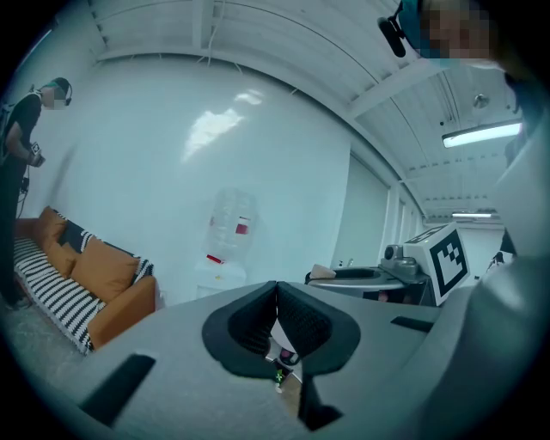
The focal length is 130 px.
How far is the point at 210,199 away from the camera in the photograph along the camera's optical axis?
92.8 centimetres

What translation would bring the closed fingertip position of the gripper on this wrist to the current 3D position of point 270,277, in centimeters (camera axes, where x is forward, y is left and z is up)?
(99.2, 5.1, -48.8)

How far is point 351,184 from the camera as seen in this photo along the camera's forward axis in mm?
1701

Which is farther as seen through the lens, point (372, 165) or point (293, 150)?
point (372, 165)

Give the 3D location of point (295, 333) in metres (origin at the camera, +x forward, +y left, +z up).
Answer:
(0.076, -0.015, -0.087)

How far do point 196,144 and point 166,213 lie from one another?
0.590m

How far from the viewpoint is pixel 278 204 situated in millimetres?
1127

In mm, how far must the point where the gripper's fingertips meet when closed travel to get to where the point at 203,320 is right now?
74

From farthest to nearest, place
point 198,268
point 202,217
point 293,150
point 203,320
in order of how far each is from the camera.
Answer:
point 293,150
point 202,217
point 198,268
point 203,320

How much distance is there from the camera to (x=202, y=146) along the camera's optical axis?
89.1 cm

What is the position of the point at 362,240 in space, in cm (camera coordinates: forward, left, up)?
(178.7, -135.9, -36.3)

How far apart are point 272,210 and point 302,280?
782mm

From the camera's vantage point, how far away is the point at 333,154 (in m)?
1.390

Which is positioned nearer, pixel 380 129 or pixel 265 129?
pixel 265 129

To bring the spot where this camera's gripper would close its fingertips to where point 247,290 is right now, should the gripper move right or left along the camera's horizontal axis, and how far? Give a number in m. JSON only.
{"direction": "left", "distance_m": 0.029}

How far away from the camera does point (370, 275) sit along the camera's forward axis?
14.5 cm

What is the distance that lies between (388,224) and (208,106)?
132.79 inches

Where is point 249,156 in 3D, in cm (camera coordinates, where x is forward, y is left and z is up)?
(103.2, 21.6, 51.2)

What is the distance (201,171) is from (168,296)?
3.479 feet

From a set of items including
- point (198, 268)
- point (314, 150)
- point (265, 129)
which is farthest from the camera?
point (314, 150)

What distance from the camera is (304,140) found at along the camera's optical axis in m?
1.237

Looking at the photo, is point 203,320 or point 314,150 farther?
point 314,150

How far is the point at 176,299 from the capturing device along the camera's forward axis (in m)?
0.813

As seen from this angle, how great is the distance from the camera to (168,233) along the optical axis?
810 millimetres

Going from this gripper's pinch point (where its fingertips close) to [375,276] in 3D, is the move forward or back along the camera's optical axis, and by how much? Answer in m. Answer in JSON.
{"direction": "forward", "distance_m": 0.022}

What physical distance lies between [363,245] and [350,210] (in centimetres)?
64.5

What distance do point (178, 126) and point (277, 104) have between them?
99.3cm
